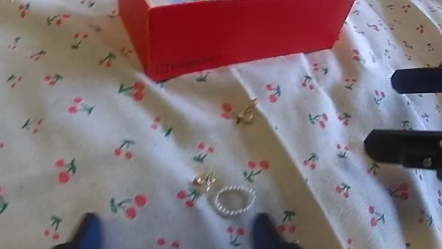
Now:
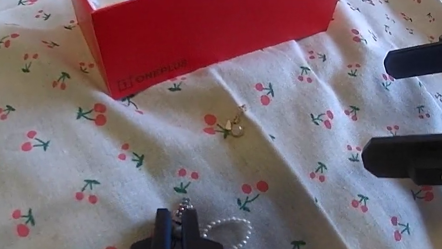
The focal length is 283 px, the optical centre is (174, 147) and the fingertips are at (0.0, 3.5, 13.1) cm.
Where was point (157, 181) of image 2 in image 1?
[180, 150]
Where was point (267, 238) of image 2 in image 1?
[265, 206]
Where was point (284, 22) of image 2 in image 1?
[295, 38]
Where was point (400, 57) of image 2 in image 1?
[406, 75]
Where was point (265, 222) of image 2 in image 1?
[265, 193]
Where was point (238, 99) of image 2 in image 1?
[251, 94]
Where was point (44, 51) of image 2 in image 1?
[91, 33]
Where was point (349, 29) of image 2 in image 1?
[351, 49]
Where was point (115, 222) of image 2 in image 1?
[145, 175]
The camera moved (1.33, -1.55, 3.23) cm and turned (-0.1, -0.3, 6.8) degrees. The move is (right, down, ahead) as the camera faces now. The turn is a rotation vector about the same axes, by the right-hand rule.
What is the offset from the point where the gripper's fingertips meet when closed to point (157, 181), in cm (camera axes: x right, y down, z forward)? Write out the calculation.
In image 1: (180, 150)
Lens distortion: small
Without the rotation = (180, 150) rotated by (0.1, 0.3, -6.8) degrees = (182, 149)
Parallax in y = 149 - 181 = -32 px
Pixels from centre = 149 - 147 = 2 px
Depth = (focal length * move down - pixels from centre * move ahead) / parallax = (283 * (-1.55) - 2 * 3.23) / (-32) = (-438.65 - 6.46) / (-32) = -445.11 / (-32) = 13.9 cm
Right of the camera = (x - centre x) * depth / focal length = (157 - 174) * 13.9 / 283 = -0.8 cm
Down from the camera = (y - centre y) * depth / focal length = (181 - 147) * 13.9 / 283 = 1.7 cm
From the fingertips = (right, down, depth) - fingertips = (-0.8, 1.7, 13.9) - (0.0, 3.5, 13.1) = (-0.8, -1.8, 0.8) cm
Between the fingers? maybe
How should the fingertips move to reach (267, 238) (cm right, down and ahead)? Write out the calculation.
In image 1: (265, 206)
Lens distortion: too large to triangulate
Depth by eye: about 12.0 cm
Right of the camera: about 4.3 cm
Down from the camera: about 4.2 cm
From the fingertips = (right, down, depth) - fingertips = (4.3, 4.2, 12.0) - (0.0, 3.5, 13.1) = (4.3, 0.7, -1.1) cm
Between the fingers? maybe
